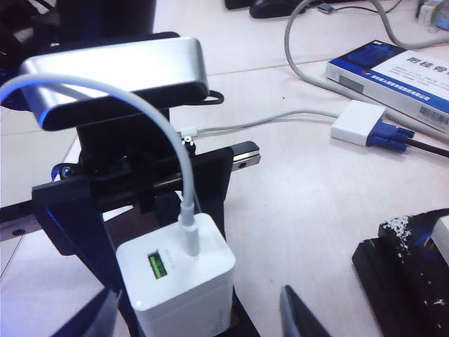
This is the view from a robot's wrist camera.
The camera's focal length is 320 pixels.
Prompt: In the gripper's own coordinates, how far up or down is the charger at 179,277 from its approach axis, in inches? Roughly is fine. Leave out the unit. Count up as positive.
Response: -1

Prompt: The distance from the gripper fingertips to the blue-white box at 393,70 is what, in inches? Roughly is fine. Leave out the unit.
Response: 16

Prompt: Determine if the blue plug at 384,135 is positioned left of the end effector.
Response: No

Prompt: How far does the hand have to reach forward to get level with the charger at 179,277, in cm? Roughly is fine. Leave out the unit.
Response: 3

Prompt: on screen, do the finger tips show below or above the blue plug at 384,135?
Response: Below

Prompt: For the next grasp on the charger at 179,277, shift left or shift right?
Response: left

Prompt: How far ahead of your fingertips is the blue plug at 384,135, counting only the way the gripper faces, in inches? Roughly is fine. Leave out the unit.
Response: 10

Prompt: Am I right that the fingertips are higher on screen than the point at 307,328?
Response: Yes

